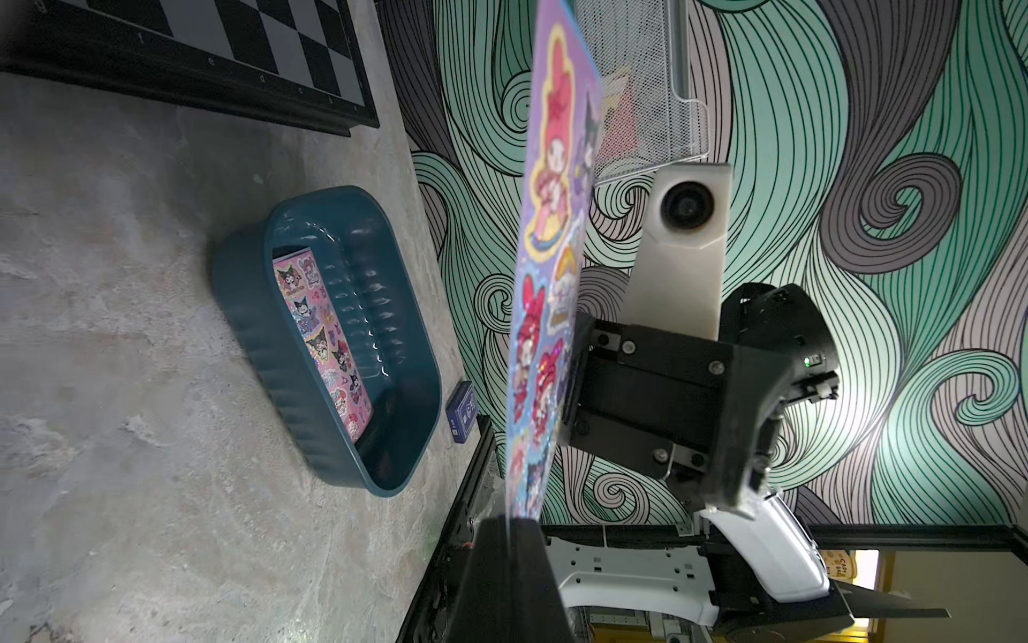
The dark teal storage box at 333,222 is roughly 16.4 cm across.
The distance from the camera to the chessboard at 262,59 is 26.7 cm.
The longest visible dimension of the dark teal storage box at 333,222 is 24.4 cm.
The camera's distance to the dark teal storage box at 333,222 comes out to 34.4 cm.
